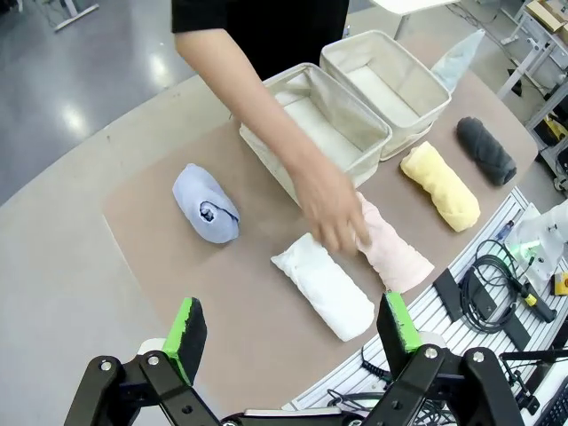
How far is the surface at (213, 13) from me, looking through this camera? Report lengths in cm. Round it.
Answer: 48 cm
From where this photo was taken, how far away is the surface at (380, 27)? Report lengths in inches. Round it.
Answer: 91 in
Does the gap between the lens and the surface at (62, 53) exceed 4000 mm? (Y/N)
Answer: N
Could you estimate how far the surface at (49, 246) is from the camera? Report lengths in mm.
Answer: 1431 mm
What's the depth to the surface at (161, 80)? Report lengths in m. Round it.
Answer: 1.93 m
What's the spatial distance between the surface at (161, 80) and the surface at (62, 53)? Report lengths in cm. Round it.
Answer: 116 cm
